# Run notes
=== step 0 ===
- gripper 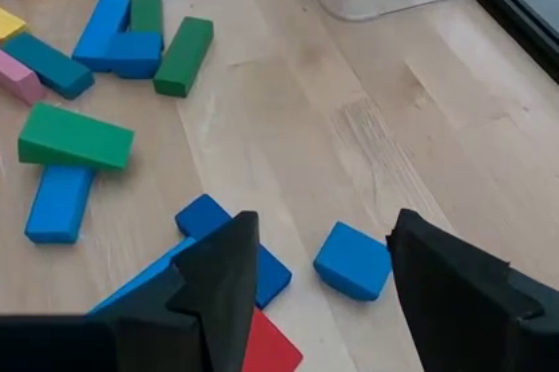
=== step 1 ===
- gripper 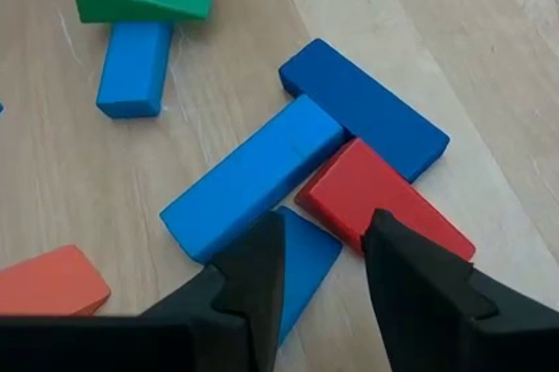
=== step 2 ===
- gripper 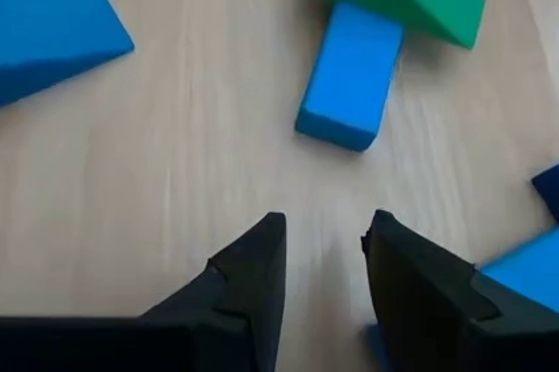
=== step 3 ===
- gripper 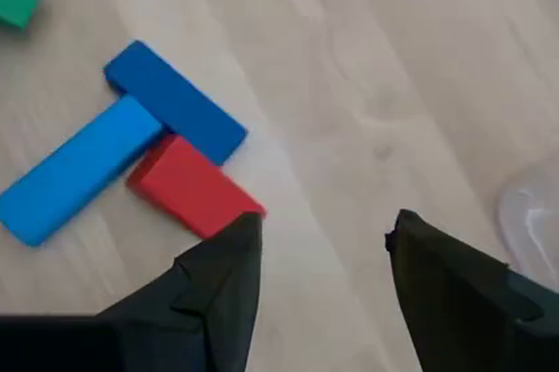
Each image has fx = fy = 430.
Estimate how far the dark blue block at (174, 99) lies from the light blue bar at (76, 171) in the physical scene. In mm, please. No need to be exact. around 54 mm
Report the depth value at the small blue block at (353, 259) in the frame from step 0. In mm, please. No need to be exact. around 235 mm
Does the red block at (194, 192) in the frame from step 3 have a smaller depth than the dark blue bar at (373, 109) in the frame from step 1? no
